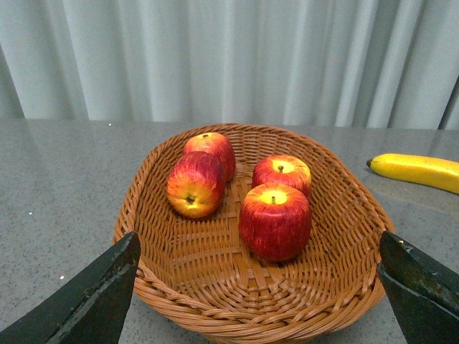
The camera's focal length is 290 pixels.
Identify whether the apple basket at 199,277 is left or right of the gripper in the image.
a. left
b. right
a.

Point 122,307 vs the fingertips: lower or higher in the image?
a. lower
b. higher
a.

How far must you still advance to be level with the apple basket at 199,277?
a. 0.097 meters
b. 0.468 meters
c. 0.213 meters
a.

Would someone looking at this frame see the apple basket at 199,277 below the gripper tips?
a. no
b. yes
b.

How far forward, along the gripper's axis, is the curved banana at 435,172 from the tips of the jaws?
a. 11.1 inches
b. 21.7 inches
a.

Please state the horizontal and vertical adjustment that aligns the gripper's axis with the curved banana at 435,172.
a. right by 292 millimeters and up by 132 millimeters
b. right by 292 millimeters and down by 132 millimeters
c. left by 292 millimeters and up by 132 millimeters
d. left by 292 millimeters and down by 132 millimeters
b.

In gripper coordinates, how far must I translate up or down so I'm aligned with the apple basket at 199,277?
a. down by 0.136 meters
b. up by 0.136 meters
a.

